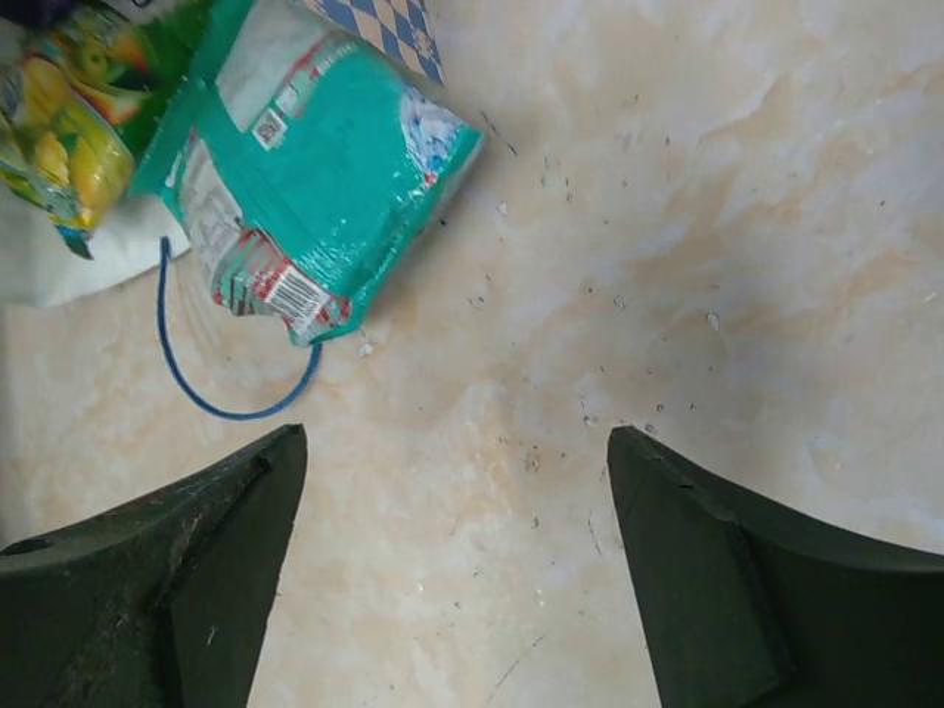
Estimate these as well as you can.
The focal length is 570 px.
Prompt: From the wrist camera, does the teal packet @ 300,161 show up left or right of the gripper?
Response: left

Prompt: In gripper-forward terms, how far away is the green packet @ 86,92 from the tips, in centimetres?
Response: approx. 19.0 centimetres

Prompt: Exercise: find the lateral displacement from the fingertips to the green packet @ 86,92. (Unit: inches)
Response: 7.1 inches to the left

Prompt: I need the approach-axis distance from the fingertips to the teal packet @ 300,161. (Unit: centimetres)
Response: approx. 10.5 centimetres

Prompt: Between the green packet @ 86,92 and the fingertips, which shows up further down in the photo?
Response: the fingertips

